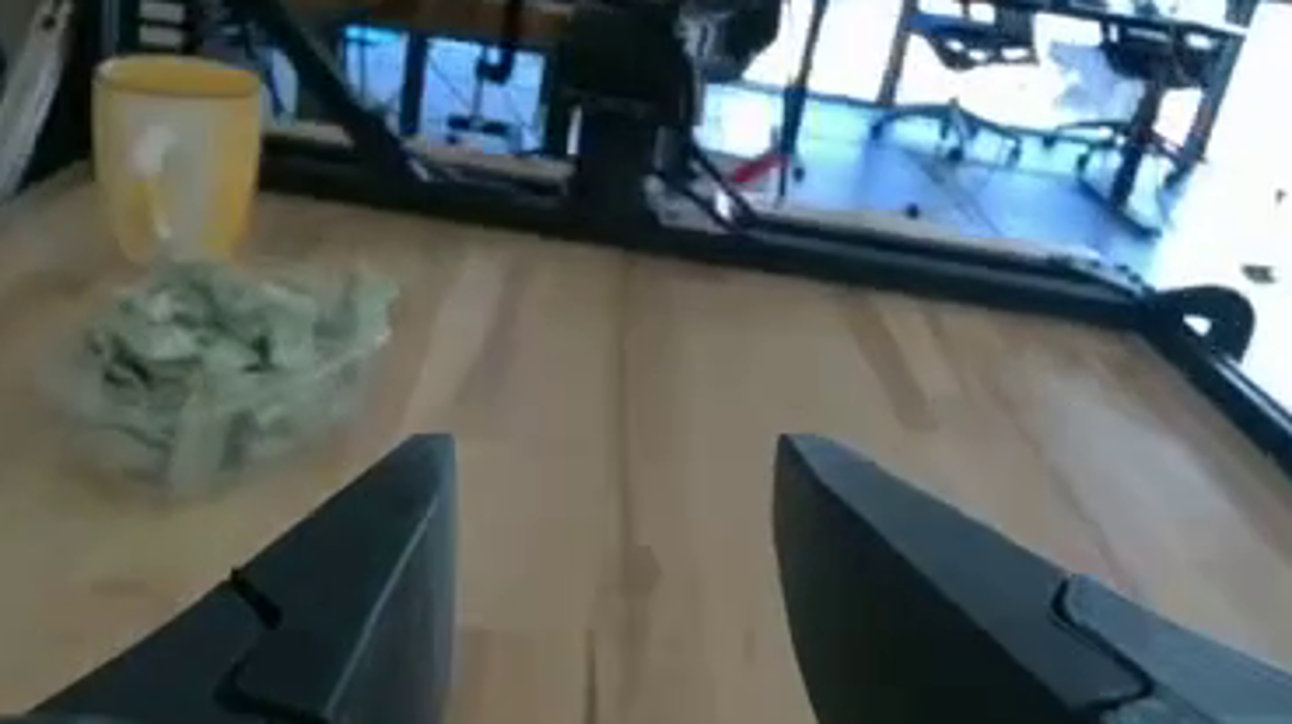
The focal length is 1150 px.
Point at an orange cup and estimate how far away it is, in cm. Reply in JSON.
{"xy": [176, 152], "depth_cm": 56.5}
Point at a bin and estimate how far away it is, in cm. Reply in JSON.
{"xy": [222, 379], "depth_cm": 42.1}
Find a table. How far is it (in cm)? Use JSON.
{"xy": [891, 379], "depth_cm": 62.7}
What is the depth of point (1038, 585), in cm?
7.7
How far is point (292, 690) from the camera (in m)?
0.062
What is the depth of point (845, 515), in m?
0.092
